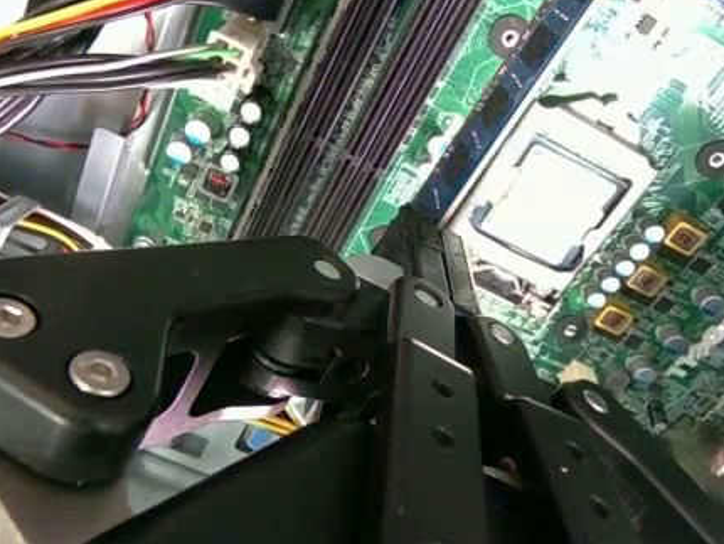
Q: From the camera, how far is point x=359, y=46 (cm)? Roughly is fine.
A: 19 centimeters
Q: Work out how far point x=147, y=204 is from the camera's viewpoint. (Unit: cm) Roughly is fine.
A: 23 centimeters
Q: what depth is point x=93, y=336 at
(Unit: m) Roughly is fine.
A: 0.08 meters
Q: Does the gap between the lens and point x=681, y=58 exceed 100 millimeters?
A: yes
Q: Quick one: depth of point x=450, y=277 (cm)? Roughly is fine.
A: 15 centimeters
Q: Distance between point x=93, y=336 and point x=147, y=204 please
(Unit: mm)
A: 160 millimeters
